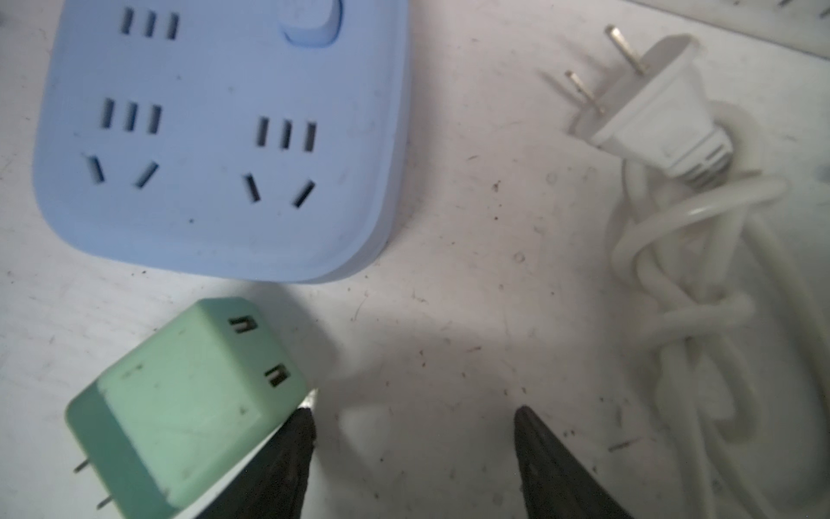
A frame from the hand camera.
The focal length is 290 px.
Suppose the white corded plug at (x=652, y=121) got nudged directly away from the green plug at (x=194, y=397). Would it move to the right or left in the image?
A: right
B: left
A: right
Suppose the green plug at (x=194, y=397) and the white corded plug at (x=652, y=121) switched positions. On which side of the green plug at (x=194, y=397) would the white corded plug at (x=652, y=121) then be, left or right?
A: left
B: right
A: left
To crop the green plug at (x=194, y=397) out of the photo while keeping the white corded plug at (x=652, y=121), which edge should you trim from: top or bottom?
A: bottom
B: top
A: bottom
